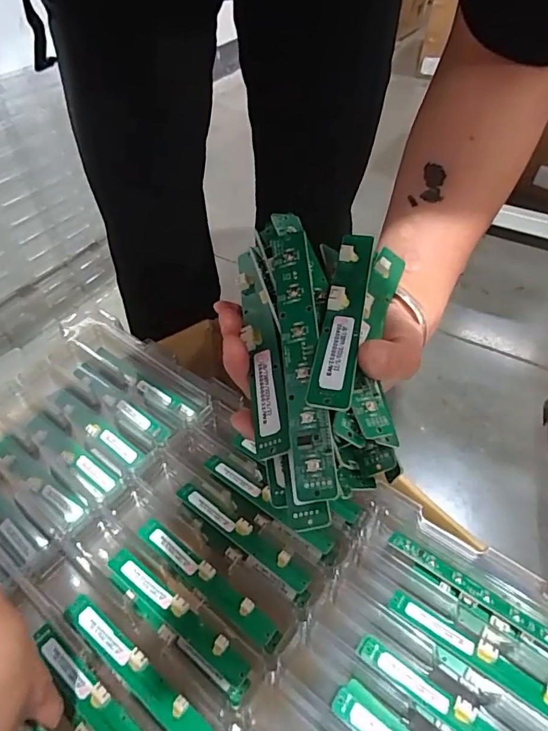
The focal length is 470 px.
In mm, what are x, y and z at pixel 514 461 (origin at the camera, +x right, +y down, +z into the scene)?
(415, 165, 835)

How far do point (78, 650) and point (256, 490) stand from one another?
7.12 inches

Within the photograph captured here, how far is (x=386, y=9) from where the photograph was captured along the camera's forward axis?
0.466 meters

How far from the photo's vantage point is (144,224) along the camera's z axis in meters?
0.518

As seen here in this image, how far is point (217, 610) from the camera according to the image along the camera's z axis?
0.365 metres

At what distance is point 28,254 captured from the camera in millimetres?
936

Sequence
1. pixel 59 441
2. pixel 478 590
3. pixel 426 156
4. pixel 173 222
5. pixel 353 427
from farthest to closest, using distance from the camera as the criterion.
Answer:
pixel 173 222, pixel 59 441, pixel 478 590, pixel 426 156, pixel 353 427

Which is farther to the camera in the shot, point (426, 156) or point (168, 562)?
point (168, 562)

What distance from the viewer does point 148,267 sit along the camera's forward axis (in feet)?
1.768

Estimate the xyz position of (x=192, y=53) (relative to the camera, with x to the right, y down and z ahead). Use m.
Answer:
(-0.083, -0.314, 0.468)

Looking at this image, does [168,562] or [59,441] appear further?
[59,441]

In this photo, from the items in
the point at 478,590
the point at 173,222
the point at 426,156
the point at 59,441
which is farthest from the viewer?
the point at 173,222

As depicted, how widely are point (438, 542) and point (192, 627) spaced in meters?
0.208

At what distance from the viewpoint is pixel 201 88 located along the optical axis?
495 mm

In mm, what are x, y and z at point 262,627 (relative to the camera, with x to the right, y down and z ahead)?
(-9, 196, 359)

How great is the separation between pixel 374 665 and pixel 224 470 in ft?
0.646

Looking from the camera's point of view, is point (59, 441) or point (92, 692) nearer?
point (92, 692)

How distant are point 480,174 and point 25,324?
37.76 inches

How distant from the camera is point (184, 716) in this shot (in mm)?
323

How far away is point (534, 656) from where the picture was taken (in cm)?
34.8

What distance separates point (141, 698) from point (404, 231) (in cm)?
36.1

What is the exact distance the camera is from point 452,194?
0.301 metres

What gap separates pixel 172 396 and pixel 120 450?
83 millimetres
